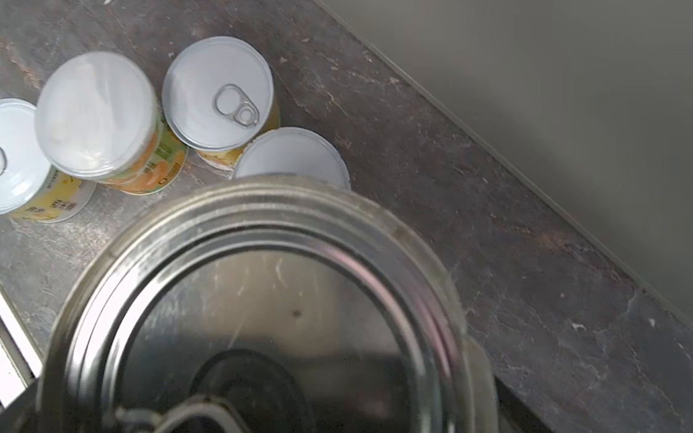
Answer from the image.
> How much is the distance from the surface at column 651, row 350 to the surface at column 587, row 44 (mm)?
roughly 223 mm
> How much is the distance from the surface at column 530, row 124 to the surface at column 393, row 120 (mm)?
roughly 95 mm
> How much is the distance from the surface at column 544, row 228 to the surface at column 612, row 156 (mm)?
roughly 97 mm
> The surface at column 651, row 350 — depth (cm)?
Estimated at 33.1 cm.
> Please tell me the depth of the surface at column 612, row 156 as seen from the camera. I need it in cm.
Maybe 24.1 cm.
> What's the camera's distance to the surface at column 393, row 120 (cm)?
Approximately 32.6 cm.
